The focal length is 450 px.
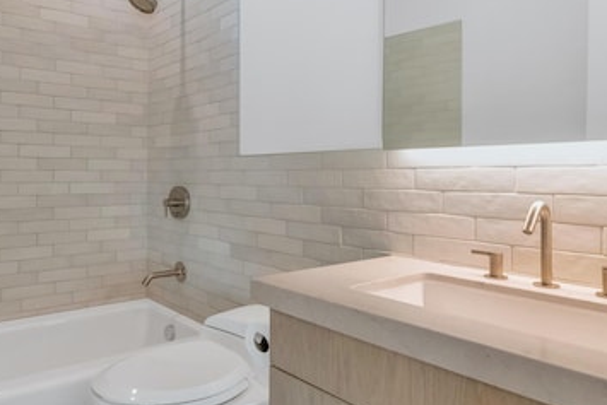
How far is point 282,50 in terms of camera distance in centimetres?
179

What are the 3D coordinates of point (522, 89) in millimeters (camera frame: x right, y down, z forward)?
(514, -281, 1247)

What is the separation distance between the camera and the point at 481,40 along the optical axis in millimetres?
1325

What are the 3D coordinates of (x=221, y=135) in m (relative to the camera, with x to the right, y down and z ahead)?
(-0.40, -0.31, 2.06)

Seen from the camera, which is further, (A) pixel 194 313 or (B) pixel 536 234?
(A) pixel 194 313

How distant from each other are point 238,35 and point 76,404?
1637 mm

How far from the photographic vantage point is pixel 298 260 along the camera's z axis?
1768 millimetres

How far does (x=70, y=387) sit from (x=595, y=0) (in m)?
1.90

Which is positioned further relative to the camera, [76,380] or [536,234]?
[76,380]

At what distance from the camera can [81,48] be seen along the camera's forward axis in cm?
218

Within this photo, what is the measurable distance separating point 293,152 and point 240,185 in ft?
1.09

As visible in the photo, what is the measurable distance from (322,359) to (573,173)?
733mm

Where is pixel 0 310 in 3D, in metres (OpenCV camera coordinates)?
(-1.46, 0.53, 1.94)

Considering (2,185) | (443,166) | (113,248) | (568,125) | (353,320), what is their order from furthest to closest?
(113,248), (2,185), (443,166), (568,125), (353,320)

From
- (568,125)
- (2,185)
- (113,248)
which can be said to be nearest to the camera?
(568,125)

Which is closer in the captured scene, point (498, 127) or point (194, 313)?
point (498, 127)

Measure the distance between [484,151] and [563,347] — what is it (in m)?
0.69

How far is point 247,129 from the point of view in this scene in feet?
6.35

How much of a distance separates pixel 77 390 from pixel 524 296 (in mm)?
1453

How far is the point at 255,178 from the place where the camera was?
75.2 inches

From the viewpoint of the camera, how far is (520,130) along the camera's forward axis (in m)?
1.25

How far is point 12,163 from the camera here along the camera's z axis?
196cm

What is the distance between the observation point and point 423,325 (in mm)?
803
